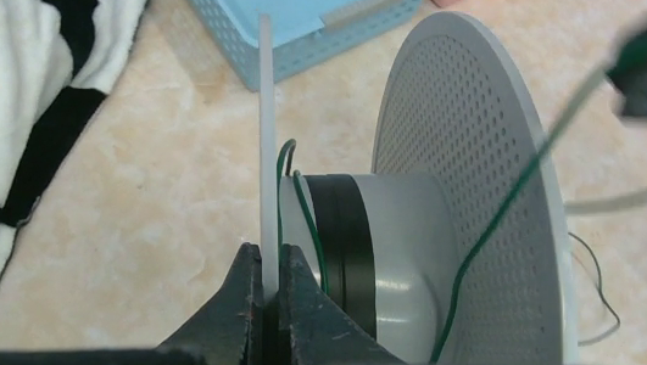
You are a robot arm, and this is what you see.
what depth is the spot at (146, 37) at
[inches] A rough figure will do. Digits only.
19
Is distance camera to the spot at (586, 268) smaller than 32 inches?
Yes.
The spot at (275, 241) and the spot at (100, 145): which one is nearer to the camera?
spot at (275, 241)
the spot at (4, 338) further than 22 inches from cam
No.
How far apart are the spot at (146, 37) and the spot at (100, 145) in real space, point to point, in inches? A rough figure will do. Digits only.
5
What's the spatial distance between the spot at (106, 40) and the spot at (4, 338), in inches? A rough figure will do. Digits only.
11
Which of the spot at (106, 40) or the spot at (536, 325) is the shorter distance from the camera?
spot at (536, 325)
